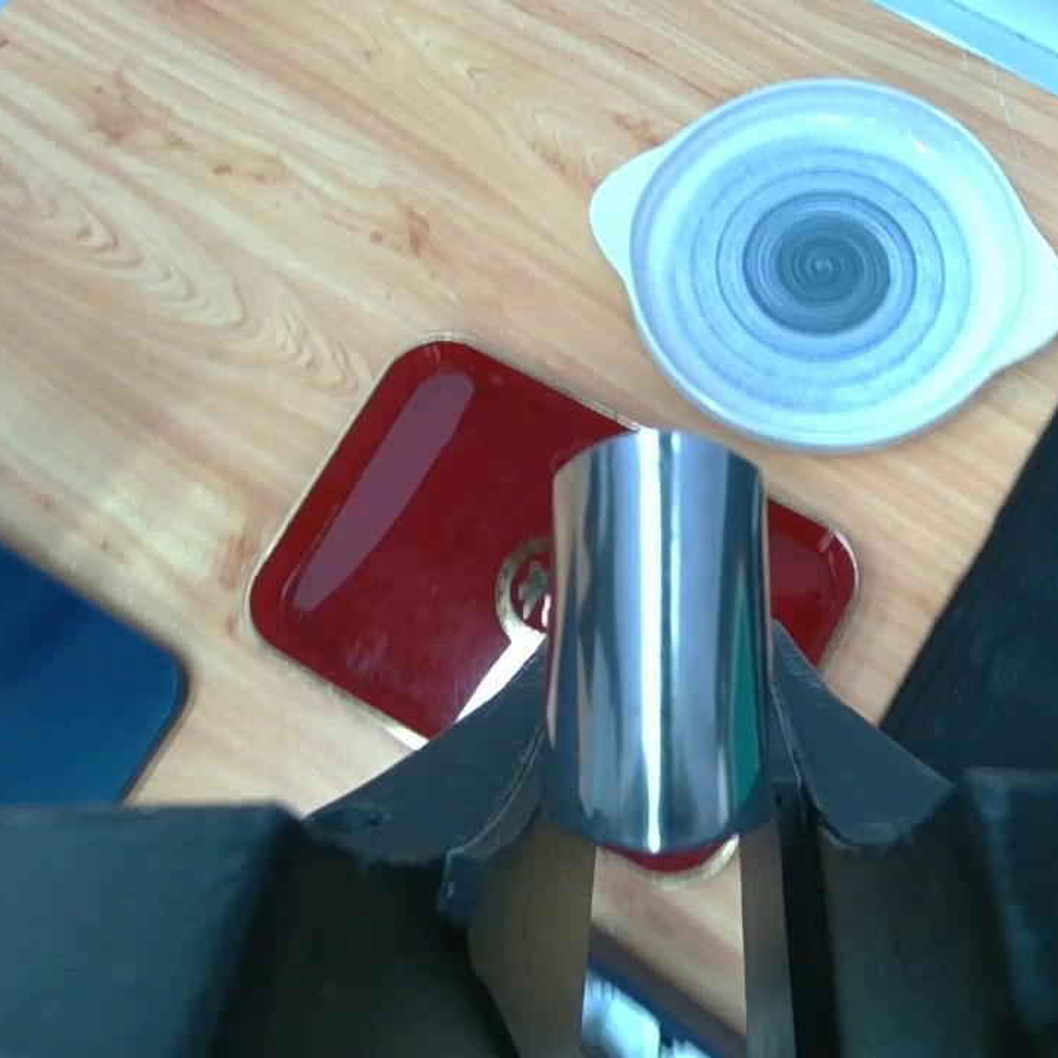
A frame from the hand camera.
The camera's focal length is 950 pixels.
As the image shows it, is the white plate near x=835, y=262 left or right of the red lacquer tray near x=404, y=575? right
Does the white plate near x=835, y=262 have a width smaller than 400 millimetres? yes
Which way does the red lacquer tray near x=404, y=575 have to go in the picture to reach the white plate near x=835, y=262? Up or down? up
